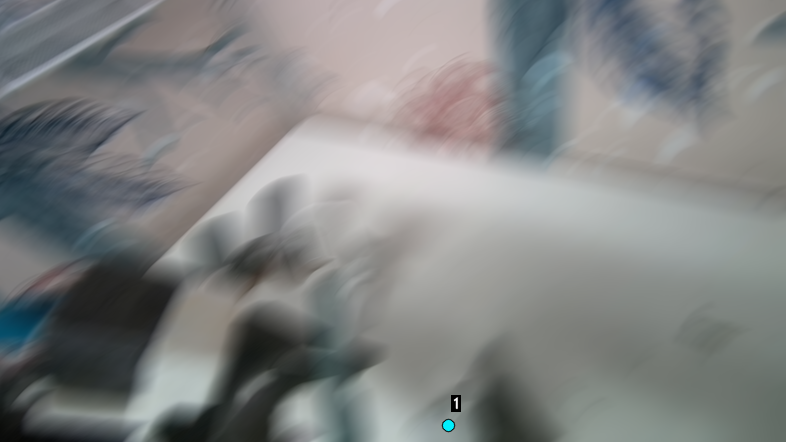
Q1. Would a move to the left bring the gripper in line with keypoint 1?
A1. no

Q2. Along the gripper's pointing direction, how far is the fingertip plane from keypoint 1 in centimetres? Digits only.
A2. 10.9

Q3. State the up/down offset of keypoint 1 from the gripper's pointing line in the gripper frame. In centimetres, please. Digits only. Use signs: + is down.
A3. 18.7

